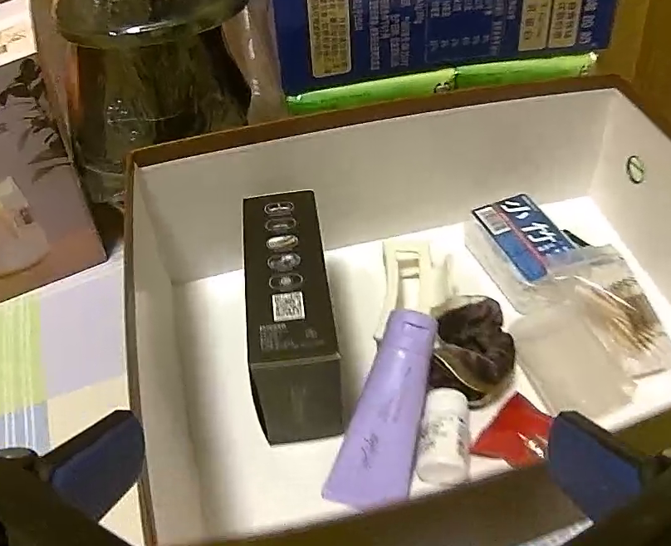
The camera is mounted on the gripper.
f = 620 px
The depth of the spot at pixel <222, 242> is 418 mm.
Looking at the spot at pixel <144, 17> and the spot at pixel <139, 336>, what sits nearer the lens is the spot at pixel <139, 336>.
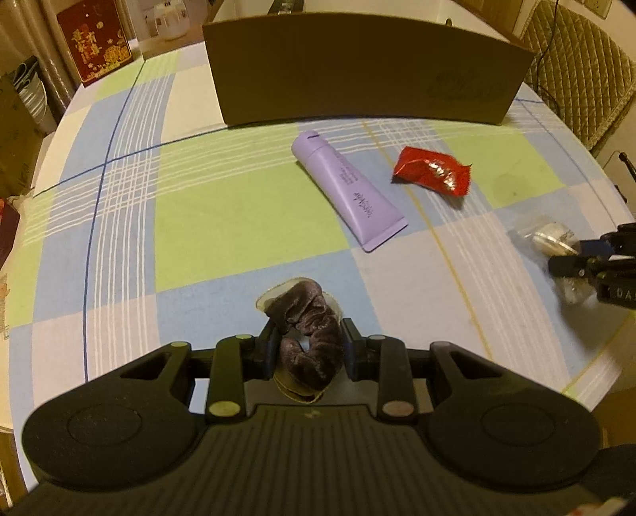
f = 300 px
The depth of the spot at pixel <533, 149> is 288 mm.
Looking at the spot at pixel <286, 382> and the spot at pixel <486, 229>, what sits nearer the lens is the spot at pixel <286, 382>.
